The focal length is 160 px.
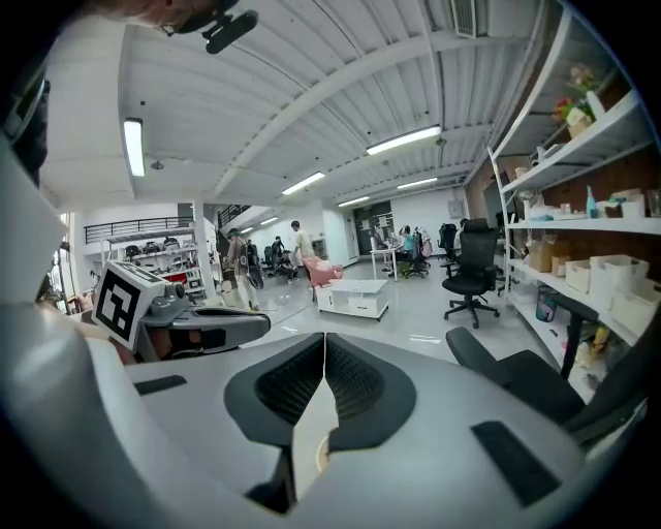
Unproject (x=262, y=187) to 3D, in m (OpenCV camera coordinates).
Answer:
(-1.780, -1.980, 3.898)

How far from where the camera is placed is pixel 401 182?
14.580 ft

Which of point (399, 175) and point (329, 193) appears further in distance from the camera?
point (329, 193)

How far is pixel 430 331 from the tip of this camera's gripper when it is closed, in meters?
1.884

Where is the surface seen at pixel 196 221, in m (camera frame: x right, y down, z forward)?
(-3.025, -0.872, 2.934)

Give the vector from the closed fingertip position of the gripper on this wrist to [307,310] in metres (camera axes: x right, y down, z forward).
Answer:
(-0.344, 0.841, 2.518)

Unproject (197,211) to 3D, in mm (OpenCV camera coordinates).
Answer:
(-3064, -1135, 2970)

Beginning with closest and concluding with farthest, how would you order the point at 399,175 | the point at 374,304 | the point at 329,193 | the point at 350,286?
the point at 374,304 < the point at 350,286 < the point at 399,175 < the point at 329,193

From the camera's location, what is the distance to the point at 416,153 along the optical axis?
2980mm

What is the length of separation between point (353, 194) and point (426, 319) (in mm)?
4847

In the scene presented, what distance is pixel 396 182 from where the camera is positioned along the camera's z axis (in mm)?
4534

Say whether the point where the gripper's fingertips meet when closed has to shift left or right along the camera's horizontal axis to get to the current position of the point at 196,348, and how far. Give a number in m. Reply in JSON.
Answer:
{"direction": "left", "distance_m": 0.109}

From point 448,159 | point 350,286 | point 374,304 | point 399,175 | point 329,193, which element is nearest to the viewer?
point 374,304

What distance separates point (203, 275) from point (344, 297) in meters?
3.133

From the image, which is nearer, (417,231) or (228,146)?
(228,146)

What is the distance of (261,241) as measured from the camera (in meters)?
5.735

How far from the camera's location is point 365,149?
2786 millimetres

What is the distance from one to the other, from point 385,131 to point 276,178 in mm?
2681

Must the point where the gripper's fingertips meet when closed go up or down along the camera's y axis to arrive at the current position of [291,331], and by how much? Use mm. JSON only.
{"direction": "down", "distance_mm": 924}

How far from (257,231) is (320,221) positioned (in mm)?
2553

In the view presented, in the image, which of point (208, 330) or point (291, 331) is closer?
point (208, 330)

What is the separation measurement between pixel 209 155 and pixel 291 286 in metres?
3.749

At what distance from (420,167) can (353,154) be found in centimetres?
234.7

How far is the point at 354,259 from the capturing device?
573.9cm

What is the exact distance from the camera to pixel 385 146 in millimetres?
2110

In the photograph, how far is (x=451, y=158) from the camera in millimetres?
3080

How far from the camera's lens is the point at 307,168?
3.353 meters
